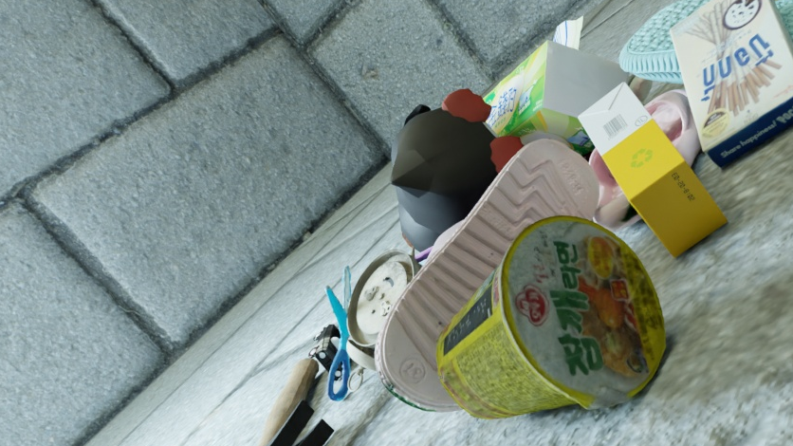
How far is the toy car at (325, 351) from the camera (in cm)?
95.6
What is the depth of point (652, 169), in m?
0.557
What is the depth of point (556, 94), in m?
0.899
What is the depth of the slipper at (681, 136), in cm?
71.7
